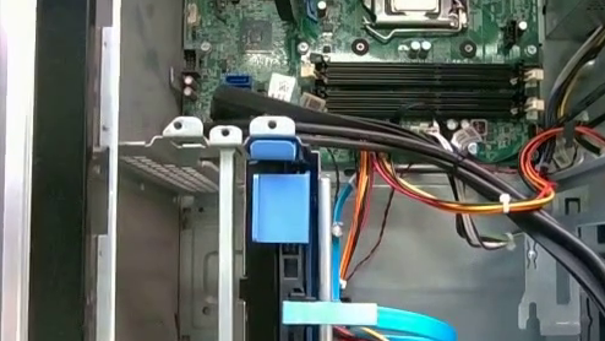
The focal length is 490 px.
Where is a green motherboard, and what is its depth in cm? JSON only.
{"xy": [235, 30], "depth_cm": 32.8}
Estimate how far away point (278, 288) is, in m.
0.187
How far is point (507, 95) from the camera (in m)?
0.325
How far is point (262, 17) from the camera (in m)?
0.330
